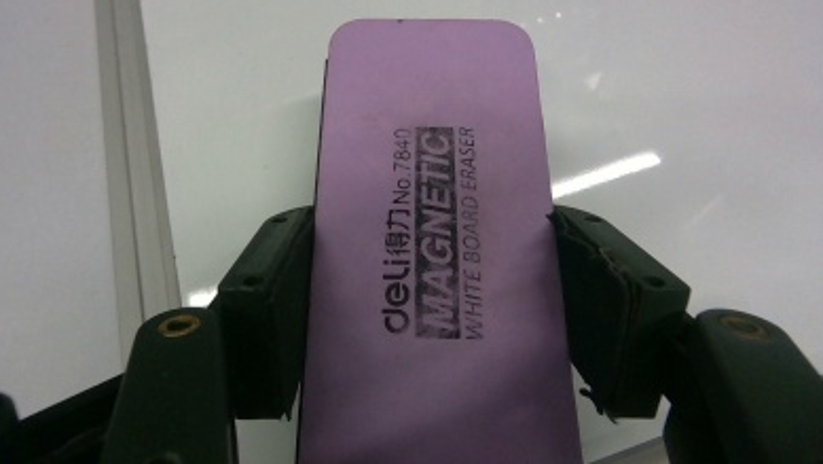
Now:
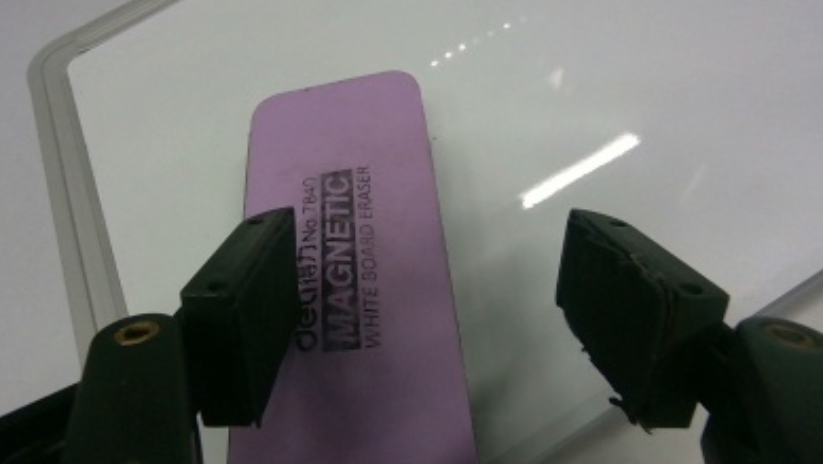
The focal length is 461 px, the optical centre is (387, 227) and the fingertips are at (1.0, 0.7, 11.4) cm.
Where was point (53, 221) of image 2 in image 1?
[102, 120]
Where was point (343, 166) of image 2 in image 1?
[443, 122]
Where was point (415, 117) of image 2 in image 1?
[528, 82]
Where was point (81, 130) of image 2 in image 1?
[142, 27]
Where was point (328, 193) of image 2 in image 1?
[425, 152]
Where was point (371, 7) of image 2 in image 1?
out of view
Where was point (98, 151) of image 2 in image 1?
[158, 52]
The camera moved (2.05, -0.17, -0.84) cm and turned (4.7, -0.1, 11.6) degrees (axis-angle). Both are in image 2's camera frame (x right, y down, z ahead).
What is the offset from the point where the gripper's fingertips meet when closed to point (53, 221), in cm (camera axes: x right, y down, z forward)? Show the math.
In image 1: (102, 120)
Lens distortion: small
Without the rotation = (102, 120) rotated by (-4.7, 0.1, -11.6) degrees = (94, 217)
Disparity in x = 94 - 53 = 41 px
Pixels from centre = 94 - 387 = -293 px
Depth = (focal length * move right - pixels from centre * move ahead) / disparity = (461 * 2.05 - (-293) * (-0.84)) / 41 = (945.05 - 246.12) / 41 = 698.93 / 41 = 17.0 cm
Right of the camera = (x - centre x) * depth / focal length = (53 - 387) * 17.0 / 461 = -12.3 cm
Down from the camera = (y - centre y) * depth / focal length = (221 - 227) * 17.0 / 461 = -0.2 cm
From the fingertips = (right, down, depth) - fingertips = (-12.3, -0.2, 17.0) - (1.0, 0.7, 11.4) = (-13.3, -0.9, 5.6) cm
Between the fingers? no
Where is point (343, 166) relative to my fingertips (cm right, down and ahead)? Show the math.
In image 1: (443, 122)
Lens distortion: small
Without the rotation = (443, 122) rotated by (-4.7, 0.1, -11.6) degrees = (425, 152)
Disparity in x = 425 - 343 = 82 px
Pixels from centre = 425 - 387 = 38 px
Depth = (focal length * move right - pixels from centre * move ahead) / disparity = (461 * 2.05 - 38 * (-0.84)) / 82 = (945.05 - (-31.92)) / 82 = 976.97 / 82 = 11.9 cm
Right of the camera = (x - centre x) * depth / focal length = (343 - 387) * 11.9 / 461 = -1.1 cm
Down from the camera = (y - centre y) * depth / focal length = (166 - 227) * 11.9 / 461 = -1.6 cm
From the fingertips = (right, down, depth) - fingertips = (-1.1, -1.6, 11.9) - (1.0, 0.7, 11.4) = (-2.1, -2.3, 0.5) cm
Between the fingers? no
